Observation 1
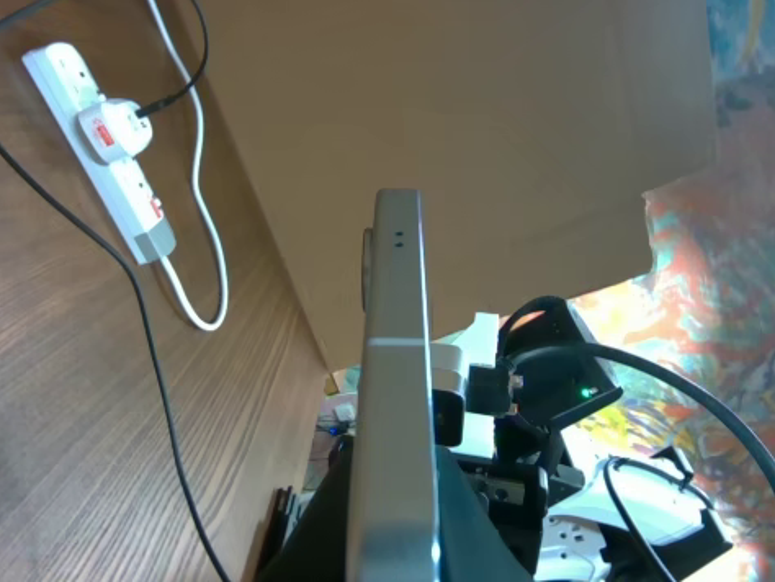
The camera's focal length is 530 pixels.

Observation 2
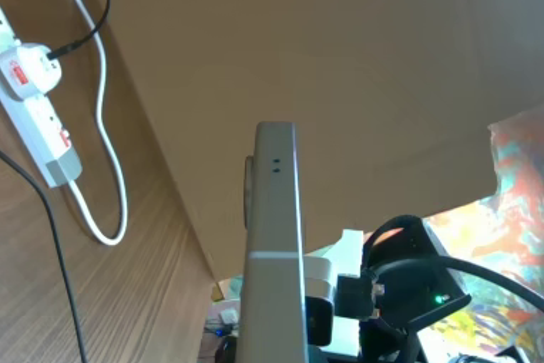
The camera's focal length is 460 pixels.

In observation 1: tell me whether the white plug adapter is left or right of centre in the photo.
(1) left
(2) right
(1) left

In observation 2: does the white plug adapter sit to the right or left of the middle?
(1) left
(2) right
(1) left

